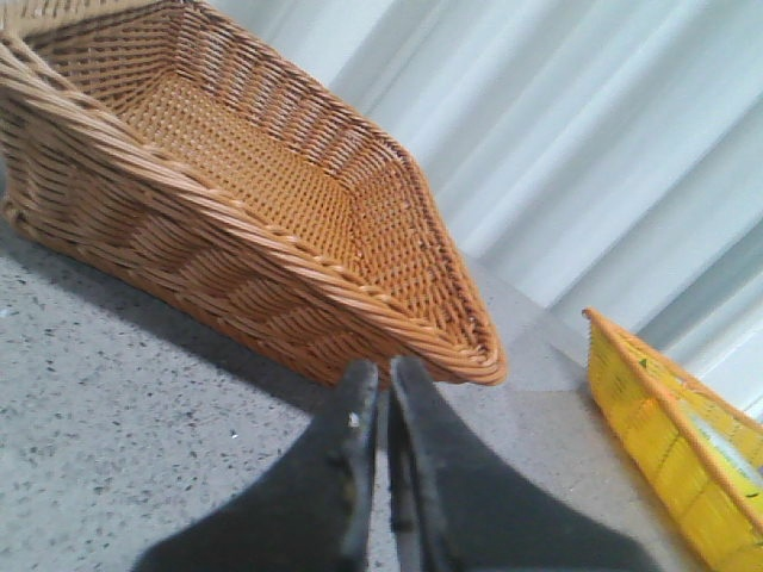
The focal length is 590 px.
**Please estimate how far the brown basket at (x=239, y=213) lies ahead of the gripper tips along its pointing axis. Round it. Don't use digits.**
Nine centimetres

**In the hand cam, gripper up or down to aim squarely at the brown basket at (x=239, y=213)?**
Up

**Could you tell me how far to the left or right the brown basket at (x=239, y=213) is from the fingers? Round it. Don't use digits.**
Four centimetres to the left

